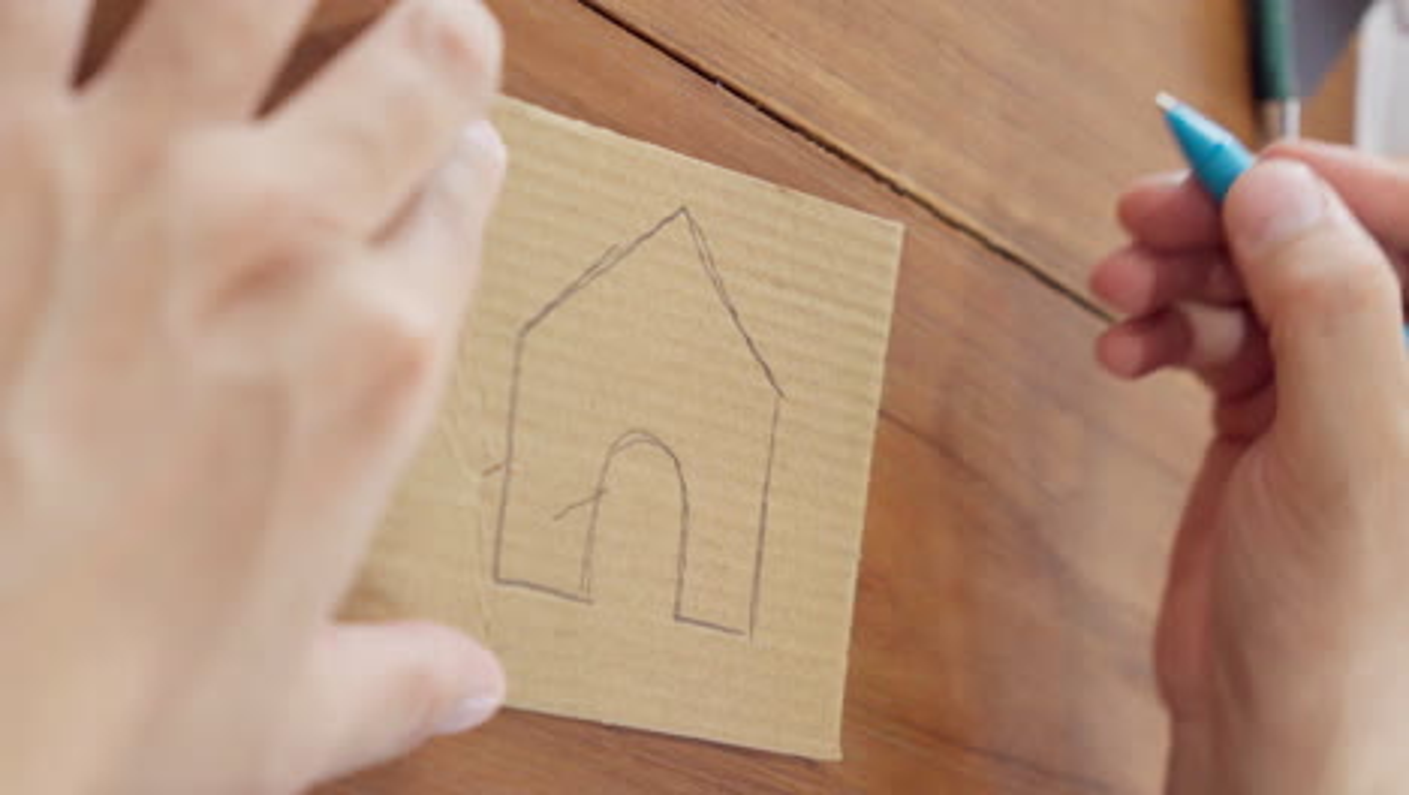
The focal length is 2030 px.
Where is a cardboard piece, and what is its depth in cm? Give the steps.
Location: (654, 447)
Edges: (642, 724), (666, 152)
Size in pixels = sqrt((666 - 642)^2 + (724 - 152)^2) = 573 px
Actual size ≈ 10.0 cm
Depth = focal length * actual size / size in pixels = 2030 * 10.0 / 573 = 35.4 cm
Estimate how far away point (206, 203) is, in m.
0.283
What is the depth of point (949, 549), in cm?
40.0
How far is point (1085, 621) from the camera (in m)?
0.424
